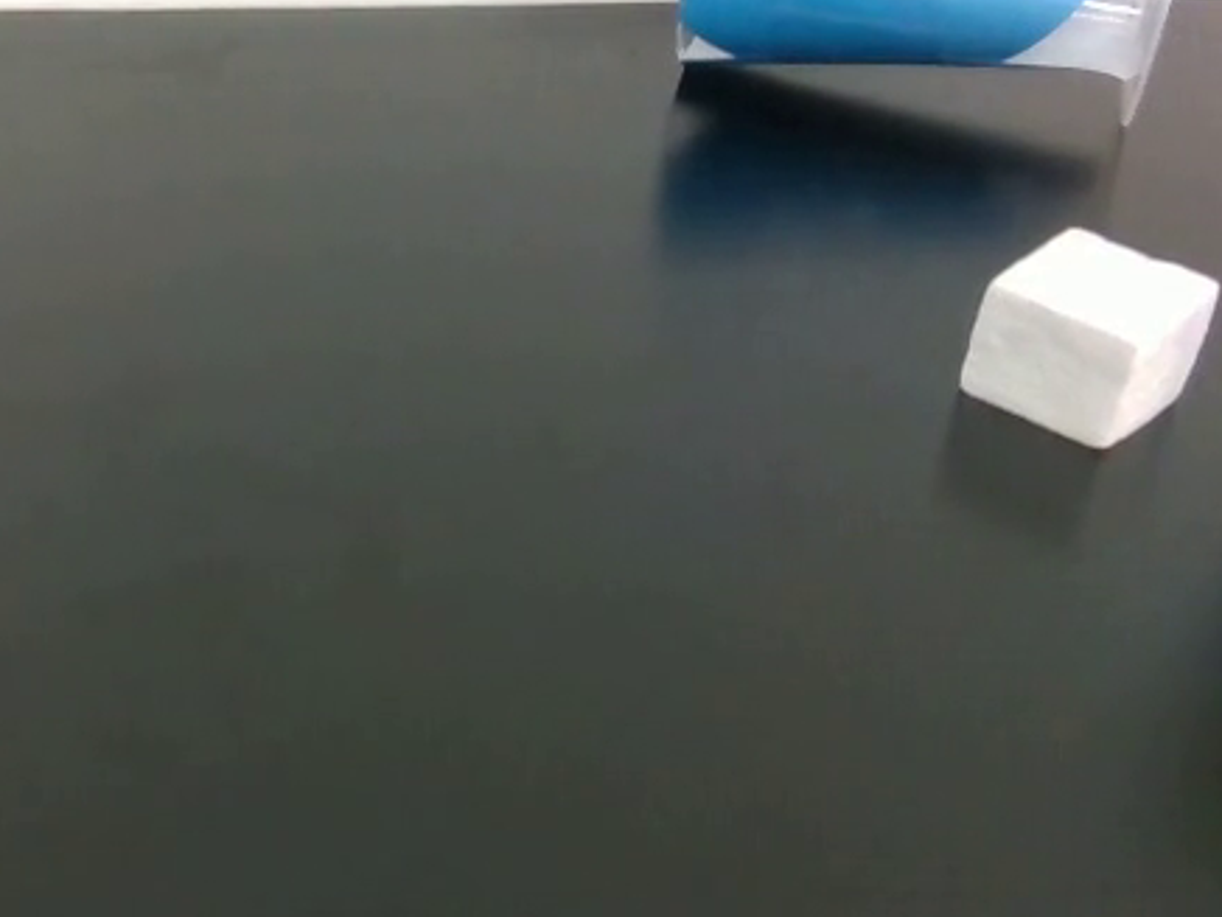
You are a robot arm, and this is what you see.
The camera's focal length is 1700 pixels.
<question>Where in the image do you see the white cube, and how far from the camera (in millimetres)? If it isn't there, say 'unknown'.</question>
<answer>(x=1086, y=335), 358 millimetres</answer>
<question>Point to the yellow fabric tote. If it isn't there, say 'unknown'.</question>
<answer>unknown</answer>
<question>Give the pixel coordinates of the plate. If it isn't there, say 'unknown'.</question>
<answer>unknown</answer>
